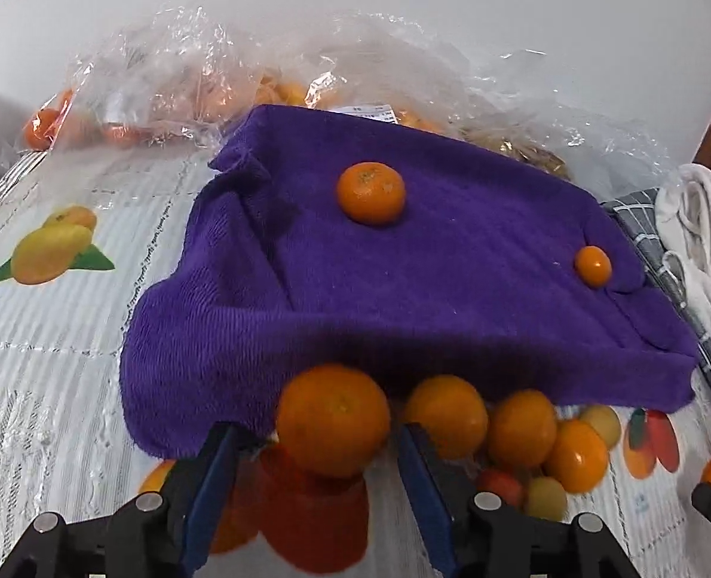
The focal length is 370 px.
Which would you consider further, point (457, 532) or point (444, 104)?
point (444, 104)

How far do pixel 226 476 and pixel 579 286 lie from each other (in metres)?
0.264

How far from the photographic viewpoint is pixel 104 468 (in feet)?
0.318

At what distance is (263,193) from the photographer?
17.0cm

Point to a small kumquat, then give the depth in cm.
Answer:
(592, 265), 23.9 cm

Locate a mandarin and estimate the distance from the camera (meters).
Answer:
(371, 192), 0.202 meters

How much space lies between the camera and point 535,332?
0.196 meters

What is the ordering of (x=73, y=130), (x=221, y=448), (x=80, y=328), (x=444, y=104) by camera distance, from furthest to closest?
(x=444, y=104) → (x=73, y=130) → (x=80, y=328) → (x=221, y=448)

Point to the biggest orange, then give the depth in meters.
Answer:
(332,425), 0.107 meters

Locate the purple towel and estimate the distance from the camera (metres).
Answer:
(413, 287), 0.192 metres

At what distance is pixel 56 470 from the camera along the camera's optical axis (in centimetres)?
8.9

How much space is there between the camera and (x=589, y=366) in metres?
0.151

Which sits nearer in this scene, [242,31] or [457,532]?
[457,532]

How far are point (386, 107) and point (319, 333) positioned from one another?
10.26 inches

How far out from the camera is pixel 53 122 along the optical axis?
0.215 metres

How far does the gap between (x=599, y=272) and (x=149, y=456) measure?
0.991ft

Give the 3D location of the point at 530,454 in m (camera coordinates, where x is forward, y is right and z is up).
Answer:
(0.123, 0.071, -0.062)

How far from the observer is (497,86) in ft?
1.051

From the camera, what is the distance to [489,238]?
24.8cm

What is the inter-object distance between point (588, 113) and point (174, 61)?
39.5 cm

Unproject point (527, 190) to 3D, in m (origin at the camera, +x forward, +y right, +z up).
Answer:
(0.309, 0.161, 0.095)
